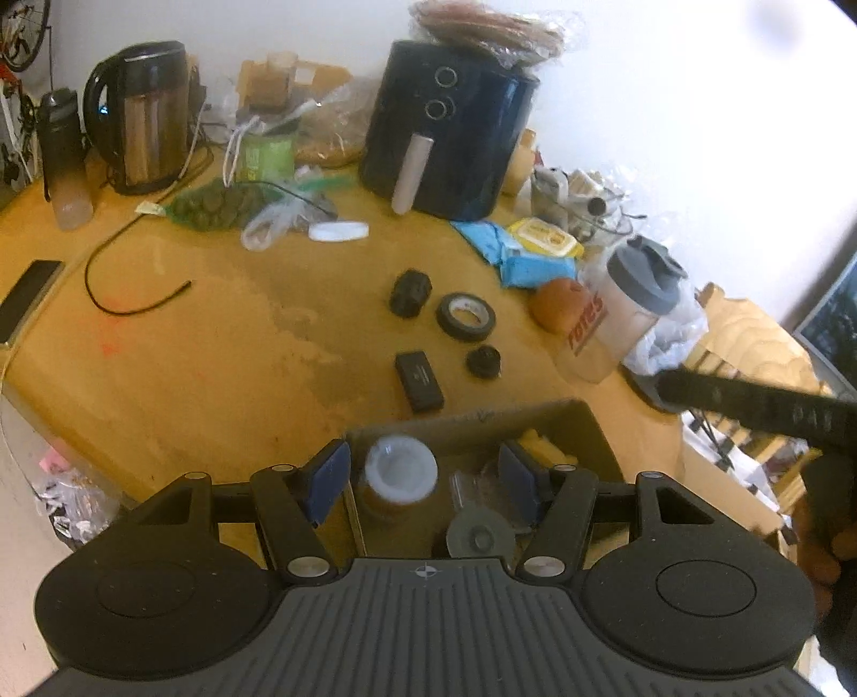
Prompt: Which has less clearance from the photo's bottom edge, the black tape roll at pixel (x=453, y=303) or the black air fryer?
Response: The black tape roll.

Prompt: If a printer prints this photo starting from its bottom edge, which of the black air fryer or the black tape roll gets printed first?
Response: The black tape roll.

